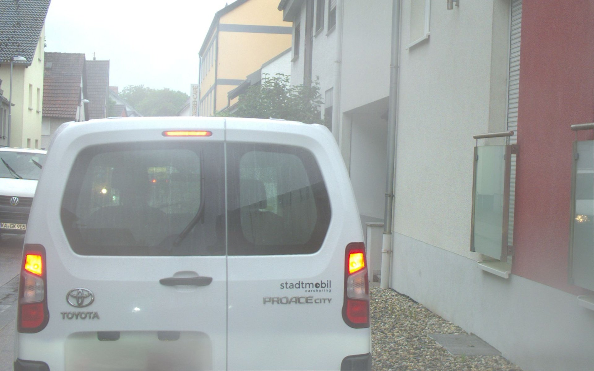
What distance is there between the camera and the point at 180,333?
16.1 feet

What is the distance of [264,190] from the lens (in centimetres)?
504

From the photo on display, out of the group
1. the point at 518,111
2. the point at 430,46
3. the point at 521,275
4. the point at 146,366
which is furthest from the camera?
the point at 430,46

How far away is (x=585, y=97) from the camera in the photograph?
7205 mm

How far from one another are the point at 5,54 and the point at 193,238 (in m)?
49.9

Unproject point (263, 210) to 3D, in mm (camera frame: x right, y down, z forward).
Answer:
(-148, 135, 5012)

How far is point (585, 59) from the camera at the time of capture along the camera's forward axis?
720 cm

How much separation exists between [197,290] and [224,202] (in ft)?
1.41

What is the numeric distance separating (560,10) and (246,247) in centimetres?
378

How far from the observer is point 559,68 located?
7.72 meters

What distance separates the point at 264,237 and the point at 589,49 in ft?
10.5

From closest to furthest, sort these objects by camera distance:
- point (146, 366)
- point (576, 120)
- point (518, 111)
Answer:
point (146, 366), point (576, 120), point (518, 111)

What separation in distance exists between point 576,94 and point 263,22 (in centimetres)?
4763

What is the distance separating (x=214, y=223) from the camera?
496 cm

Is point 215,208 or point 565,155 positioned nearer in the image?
point 215,208

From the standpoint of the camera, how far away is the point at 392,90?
15.1 metres

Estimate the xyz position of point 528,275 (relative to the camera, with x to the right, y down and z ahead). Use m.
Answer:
(1.83, 0.73, 8.32)

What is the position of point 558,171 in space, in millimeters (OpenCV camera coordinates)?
(1919, -73, 7718)

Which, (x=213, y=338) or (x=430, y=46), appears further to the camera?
(x=430, y=46)

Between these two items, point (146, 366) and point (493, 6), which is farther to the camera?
point (493, 6)

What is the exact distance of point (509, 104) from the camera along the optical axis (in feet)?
30.9

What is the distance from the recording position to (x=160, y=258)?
4.99 m

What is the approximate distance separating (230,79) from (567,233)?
47303 millimetres
